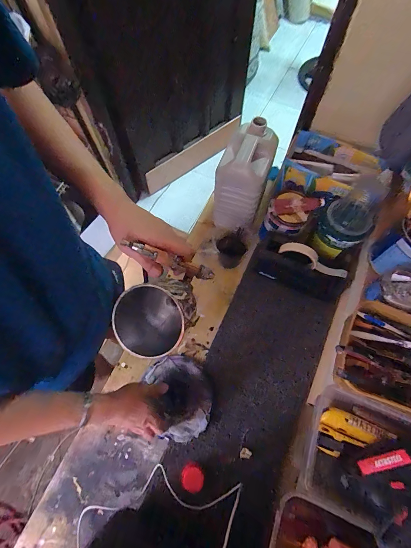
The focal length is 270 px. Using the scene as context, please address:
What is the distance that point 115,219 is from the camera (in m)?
0.368

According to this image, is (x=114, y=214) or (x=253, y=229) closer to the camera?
(x=114, y=214)

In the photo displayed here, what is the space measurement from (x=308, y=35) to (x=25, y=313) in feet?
9.139

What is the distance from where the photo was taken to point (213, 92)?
3.984ft

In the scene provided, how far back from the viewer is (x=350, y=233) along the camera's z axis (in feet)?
1.926

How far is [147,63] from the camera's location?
1.123 meters

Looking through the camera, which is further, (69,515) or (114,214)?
(69,515)

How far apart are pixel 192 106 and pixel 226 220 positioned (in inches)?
33.81

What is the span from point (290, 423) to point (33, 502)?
113.7cm

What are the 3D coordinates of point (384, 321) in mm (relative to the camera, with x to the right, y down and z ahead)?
(308, 82, 466)

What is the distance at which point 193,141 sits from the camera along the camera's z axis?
138.3 centimetres

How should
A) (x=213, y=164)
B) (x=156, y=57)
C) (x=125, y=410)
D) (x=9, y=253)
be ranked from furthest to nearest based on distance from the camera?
(x=213, y=164), (x=156, y=57), (x=125, y=410), (x=9, y=253)

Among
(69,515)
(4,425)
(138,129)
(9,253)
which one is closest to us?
(9,253)

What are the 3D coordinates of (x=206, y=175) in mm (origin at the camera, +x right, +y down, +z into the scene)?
(3, -563, 1547)

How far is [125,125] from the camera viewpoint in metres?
1.282

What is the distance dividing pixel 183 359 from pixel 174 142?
114.9 cm

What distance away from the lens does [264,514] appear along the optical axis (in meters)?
0.455

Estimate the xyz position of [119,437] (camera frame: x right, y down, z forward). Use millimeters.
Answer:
(-175, 332, 549)

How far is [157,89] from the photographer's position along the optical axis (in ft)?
3.912

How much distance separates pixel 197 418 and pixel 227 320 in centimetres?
21.6

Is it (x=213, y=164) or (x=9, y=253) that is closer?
(x=9, y=253)

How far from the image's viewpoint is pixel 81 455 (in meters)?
0.537

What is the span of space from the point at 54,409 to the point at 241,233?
0.512m
